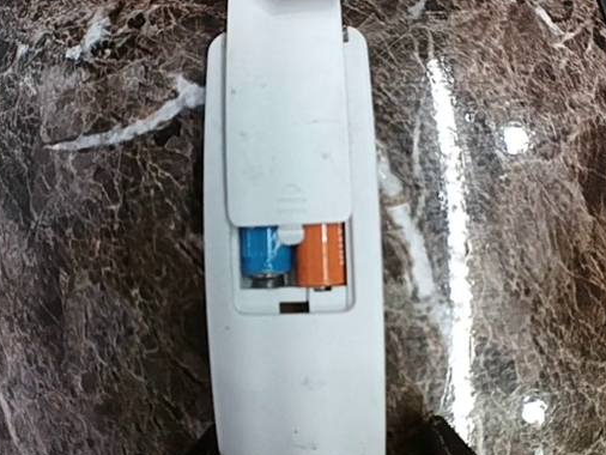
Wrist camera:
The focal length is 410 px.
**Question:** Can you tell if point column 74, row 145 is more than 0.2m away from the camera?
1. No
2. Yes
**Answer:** 1. No

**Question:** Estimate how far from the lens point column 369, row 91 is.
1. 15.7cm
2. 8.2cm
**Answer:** 2. 8.2cm

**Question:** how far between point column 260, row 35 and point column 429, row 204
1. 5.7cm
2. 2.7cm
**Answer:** 1. 5.7cm

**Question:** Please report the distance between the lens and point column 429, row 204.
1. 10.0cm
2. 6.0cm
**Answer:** 1. 10.0cm

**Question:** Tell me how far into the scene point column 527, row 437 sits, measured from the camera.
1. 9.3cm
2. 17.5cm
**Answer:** 1. 9.3cm

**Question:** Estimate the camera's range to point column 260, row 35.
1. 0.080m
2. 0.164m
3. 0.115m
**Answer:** 1. 0.080m

